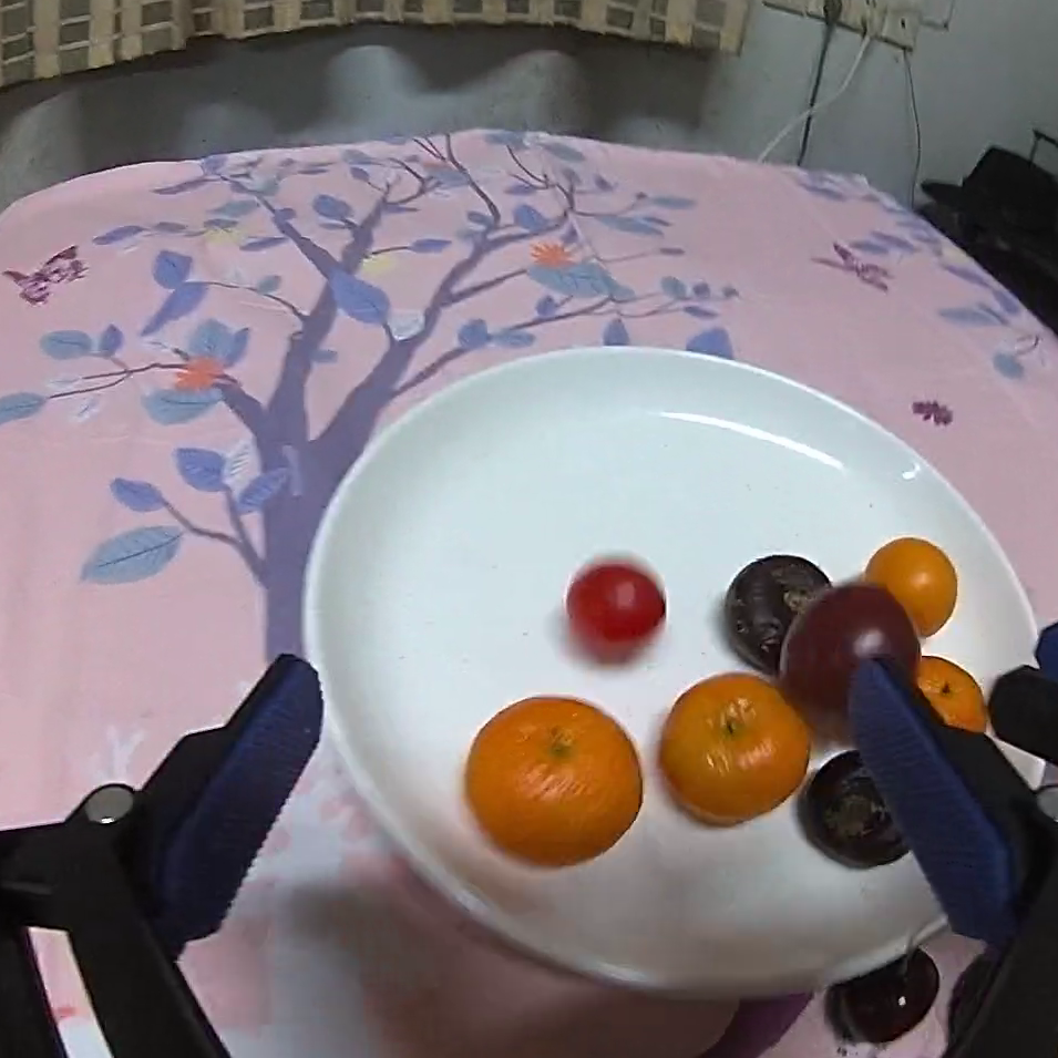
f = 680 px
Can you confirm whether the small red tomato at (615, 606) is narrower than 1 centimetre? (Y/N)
N
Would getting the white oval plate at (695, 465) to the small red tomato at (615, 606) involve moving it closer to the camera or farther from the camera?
closer
